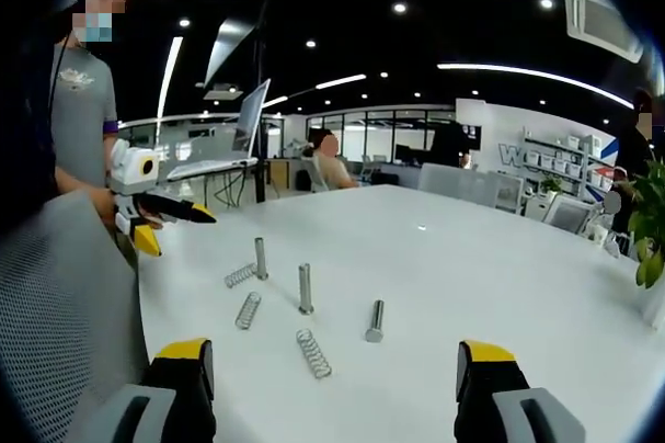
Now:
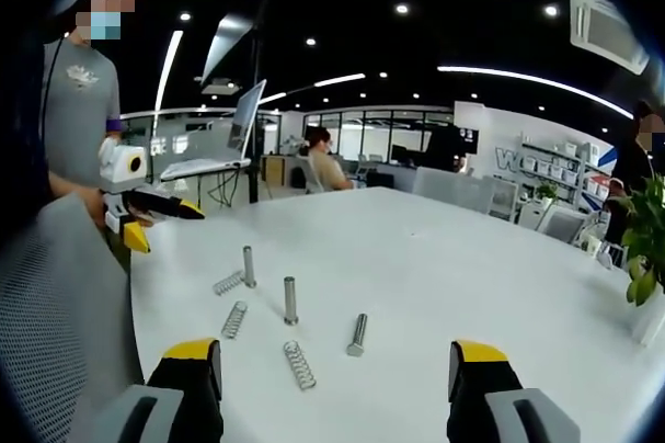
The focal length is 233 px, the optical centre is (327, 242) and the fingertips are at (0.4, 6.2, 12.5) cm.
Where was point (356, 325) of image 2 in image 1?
[373, 311]
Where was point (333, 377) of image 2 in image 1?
[350, 365]
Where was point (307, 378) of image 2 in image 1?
[322, 366]
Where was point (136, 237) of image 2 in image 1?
[146, 240]
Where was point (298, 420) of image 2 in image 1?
[315, 410]
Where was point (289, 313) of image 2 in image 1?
[304, 302]
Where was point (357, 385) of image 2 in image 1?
[376, 371]
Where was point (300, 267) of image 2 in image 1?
[312, 259]
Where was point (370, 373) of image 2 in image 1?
[388, 360]
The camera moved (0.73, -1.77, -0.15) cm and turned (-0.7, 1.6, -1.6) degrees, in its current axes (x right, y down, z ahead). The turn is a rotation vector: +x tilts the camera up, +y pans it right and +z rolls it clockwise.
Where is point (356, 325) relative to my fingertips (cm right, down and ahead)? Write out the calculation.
Match in image 1: (373, 311)
Lens distortion: too large to triangulate
Depth ≈ 25.0 cm
Right of the camera ≈ 3.3 cm
Down from the camera ≈ 9.4 cm
Offset = (right, down, depth) - fingertips = (3.3, 9.4, 25.0) - (0.4, 6.2, 12.5) = (2.9, 3.2, 12.5) cm
Would closing now pinch that exact spot? no
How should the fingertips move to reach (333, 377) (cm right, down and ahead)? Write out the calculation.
Match in image 1: (350, 365)
Lens distortion: too large to triangulate
Depth ≈ 18.8 cm
Right of the camera ≈ 0.5 cm
Down from the camera ≈ 12.4 cm
Offset = (right, down, depth) - fingertips = (0.5, 12.4, 18.8) - (0.4, 6.2, 12.5) = (0.1, 6.2, 6.3) cm
Would closing now pinch that exact spot? no
